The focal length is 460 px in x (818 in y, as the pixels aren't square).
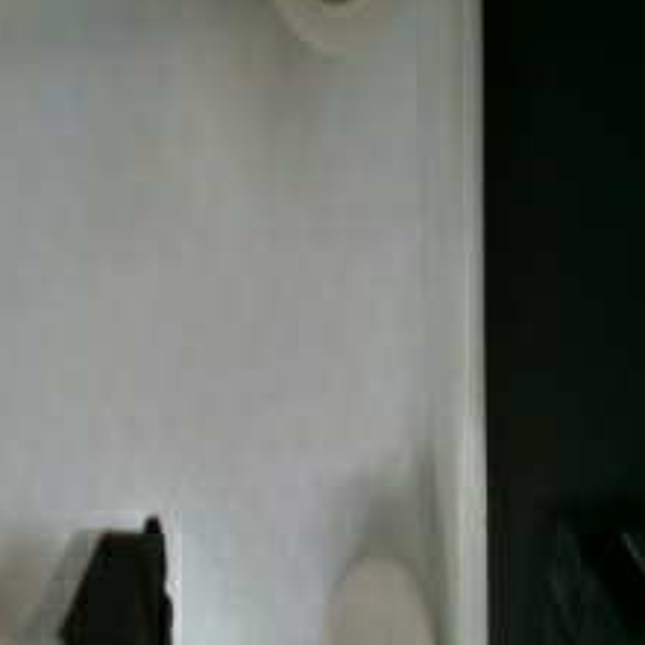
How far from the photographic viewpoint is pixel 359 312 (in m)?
0.13

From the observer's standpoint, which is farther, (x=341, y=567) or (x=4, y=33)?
(x=341, y=567)

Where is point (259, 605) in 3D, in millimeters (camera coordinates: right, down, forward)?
(-19, 49, 142)

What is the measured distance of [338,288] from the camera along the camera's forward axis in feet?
0.42

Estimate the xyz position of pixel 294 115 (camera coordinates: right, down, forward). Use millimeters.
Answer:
(-7, -30, 119)

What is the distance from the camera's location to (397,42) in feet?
0.38

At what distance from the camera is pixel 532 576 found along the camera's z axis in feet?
0.48

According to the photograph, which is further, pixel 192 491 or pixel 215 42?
pixel 192 491

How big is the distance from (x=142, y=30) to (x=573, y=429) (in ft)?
0.44

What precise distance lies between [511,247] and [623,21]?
0.04 meters

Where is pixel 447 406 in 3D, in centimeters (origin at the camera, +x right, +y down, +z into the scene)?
(3.6, 1.4, 13.4)

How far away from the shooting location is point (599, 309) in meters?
0.13

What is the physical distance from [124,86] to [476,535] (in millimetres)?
122

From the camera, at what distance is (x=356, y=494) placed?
0.453 ft

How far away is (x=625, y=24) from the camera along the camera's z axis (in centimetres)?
11.8

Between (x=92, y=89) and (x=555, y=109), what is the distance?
11.9cm

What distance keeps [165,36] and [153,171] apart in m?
0.02

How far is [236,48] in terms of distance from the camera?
0.12m

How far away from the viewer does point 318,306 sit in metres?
0.13

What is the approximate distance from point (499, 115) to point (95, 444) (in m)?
0.12
